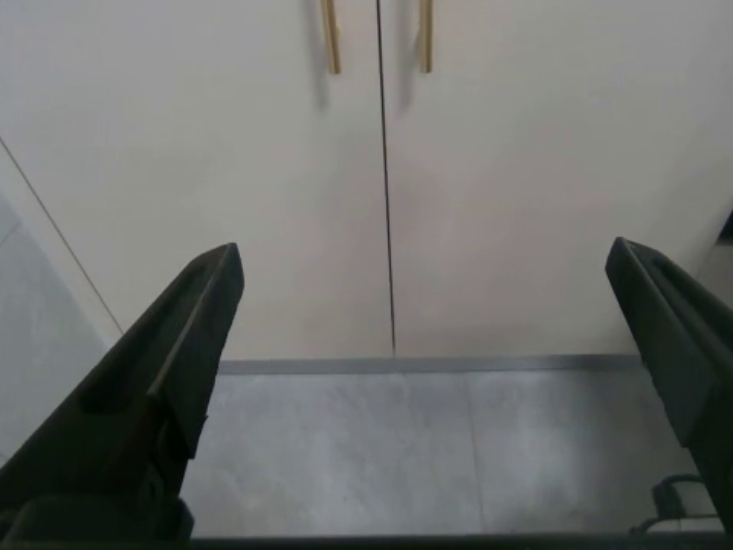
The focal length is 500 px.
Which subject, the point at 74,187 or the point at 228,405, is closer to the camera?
the point at 74,187

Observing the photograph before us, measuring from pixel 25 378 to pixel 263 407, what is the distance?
353 mm

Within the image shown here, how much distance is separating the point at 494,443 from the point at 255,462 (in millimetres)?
374

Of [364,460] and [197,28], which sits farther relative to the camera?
[364,460]

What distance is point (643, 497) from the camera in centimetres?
68.9

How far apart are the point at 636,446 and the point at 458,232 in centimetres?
46.7

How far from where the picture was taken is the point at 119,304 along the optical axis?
68.5 centimetres

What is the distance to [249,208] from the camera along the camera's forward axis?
0.575 metres

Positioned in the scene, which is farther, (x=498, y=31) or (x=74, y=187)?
(x=74, y=187)

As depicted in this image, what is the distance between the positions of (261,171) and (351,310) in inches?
9.61

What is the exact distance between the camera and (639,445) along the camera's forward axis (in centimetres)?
74.4

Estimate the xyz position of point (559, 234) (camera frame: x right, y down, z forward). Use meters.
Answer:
(0.236, -0.049, 0.594)

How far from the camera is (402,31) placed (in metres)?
0.440

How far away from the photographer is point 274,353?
2.505 feet

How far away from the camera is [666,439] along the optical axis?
2.446 feet

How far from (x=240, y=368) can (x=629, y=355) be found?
67.5 cm

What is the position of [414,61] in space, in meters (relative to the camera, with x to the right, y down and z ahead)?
(0.045, -0.197, 0.458)

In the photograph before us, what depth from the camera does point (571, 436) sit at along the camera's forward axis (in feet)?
2.506

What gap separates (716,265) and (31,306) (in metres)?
0.853

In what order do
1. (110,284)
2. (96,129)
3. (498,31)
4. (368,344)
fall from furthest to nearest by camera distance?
(368,344) → (110,284) → (96,129) → (498,31)

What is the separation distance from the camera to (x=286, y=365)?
0.870 m

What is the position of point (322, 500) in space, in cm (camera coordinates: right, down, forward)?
(-6.4, 33.2, 72.5)

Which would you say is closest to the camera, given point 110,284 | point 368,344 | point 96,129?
point 96,129
